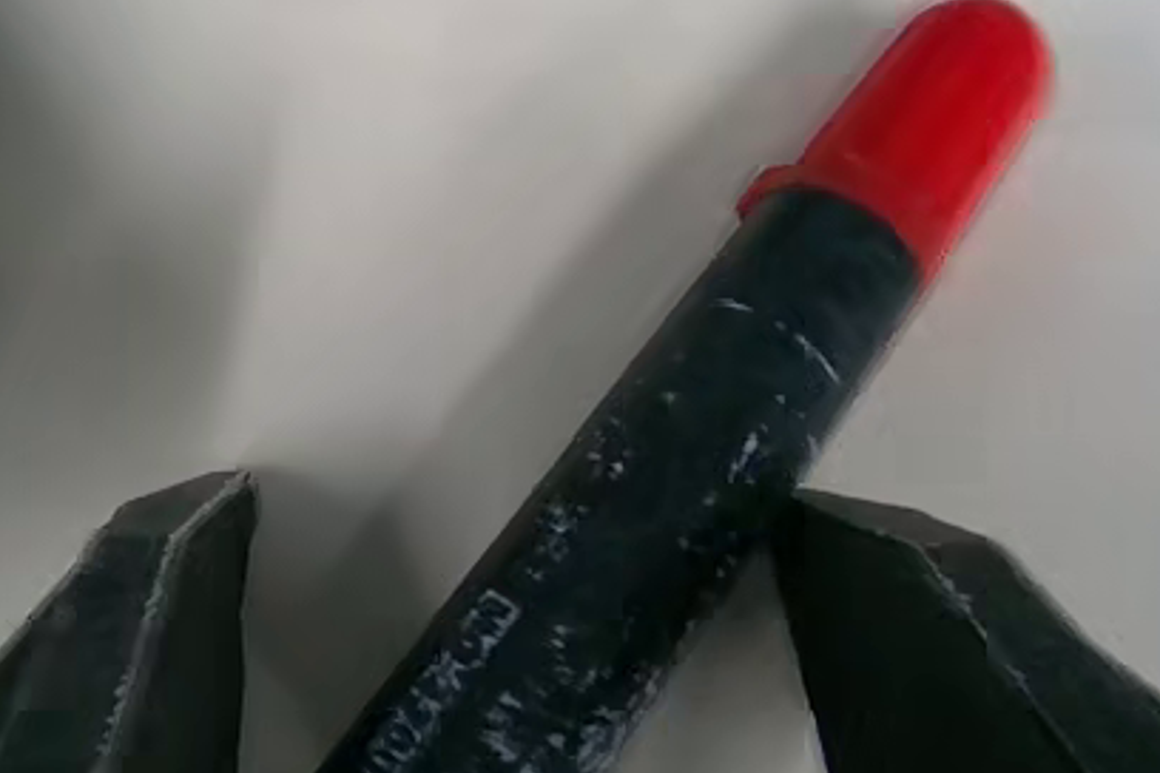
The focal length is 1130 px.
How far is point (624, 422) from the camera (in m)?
0.093
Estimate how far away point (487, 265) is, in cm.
11.1
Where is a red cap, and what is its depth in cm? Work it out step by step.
Pixel: (916, 143)
Edges: (857, 89), (976, 203)
Size in pixels = sqrt((976 - 857)^2 + (203 - 89)^2) = 165 px
Real size: about 1.6 cm
Depth = focal length * real size / size in pixels = 1130 * 1.6 / 165 = 11.0 cm
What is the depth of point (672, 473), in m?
0.089
